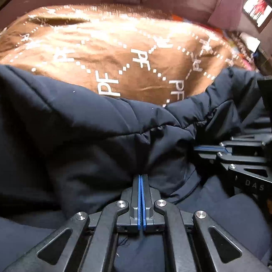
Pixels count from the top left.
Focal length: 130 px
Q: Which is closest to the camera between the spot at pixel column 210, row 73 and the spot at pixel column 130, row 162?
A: the spot at pixel column 130, row 162
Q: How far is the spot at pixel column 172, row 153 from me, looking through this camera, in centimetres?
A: about 11.3 cm
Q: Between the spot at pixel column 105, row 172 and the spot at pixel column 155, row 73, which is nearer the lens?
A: the spot at pixel column 105, row 172
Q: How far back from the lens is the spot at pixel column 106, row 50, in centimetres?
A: about 14.4 cm
